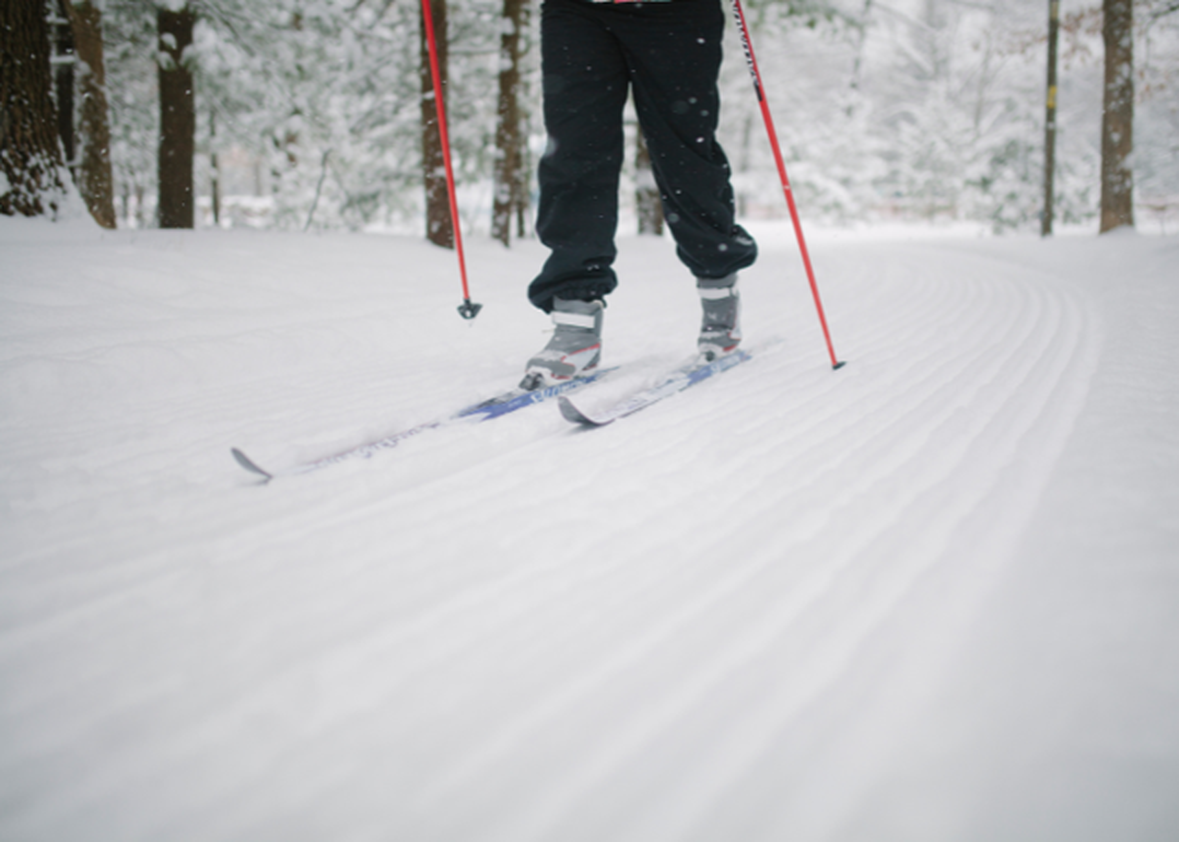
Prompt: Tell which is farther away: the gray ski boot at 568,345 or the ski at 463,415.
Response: The gray ski boot, by depth.

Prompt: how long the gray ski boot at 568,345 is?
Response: close to 12.1 inches

